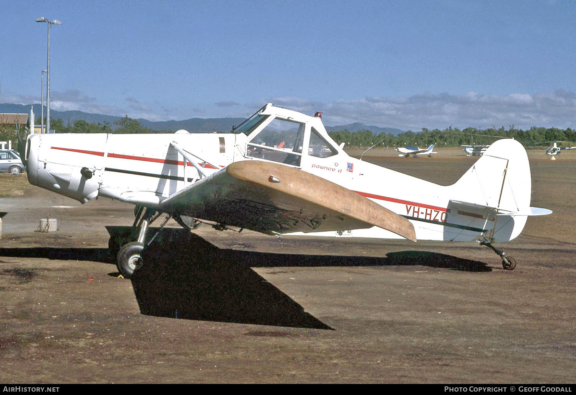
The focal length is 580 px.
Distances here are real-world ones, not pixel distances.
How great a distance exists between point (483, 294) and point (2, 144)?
44041 millimetres

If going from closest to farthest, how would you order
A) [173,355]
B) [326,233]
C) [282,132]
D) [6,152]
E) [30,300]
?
1. [173,355]
2. [30,300]
3. [282,132]
4. [326,233]
5. [6,152]

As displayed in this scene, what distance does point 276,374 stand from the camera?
16.3ft

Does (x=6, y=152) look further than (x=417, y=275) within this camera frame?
Yes

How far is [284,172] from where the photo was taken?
18.1 feet

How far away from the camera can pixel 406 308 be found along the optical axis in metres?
7.54

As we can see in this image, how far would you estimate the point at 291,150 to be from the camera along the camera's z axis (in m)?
8.97

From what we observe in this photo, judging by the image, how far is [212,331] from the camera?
624 cm

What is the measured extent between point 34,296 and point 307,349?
12.3 feet

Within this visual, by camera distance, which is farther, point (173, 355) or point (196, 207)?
point (196, 207)

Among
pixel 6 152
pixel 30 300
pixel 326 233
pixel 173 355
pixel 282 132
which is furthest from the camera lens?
pixel 6 152

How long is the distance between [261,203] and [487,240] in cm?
510

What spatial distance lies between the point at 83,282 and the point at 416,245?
7.53m

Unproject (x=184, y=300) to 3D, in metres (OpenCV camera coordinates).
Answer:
(-1.34, 1.33, 7.55)

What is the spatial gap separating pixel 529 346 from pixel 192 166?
5.32m

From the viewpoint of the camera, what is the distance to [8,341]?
5.61m

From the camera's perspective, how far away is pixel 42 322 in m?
6.30

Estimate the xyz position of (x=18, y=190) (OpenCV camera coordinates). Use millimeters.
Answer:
(-11833, -295, 25562)

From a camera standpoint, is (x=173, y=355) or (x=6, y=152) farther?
(x=6, y=152)

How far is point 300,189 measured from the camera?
212 inches

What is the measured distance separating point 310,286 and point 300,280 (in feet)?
1.49

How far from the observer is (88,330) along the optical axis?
239 inches

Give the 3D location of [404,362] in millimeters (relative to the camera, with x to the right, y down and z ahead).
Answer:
(1076, 1526, 5391)
